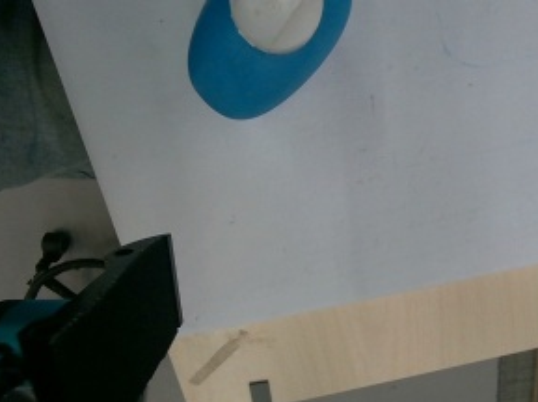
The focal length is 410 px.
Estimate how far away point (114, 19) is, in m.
0.30
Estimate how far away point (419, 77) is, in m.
0.34
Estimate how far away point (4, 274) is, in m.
1.04
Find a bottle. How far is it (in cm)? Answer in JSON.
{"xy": [269, 51], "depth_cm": 15.3}
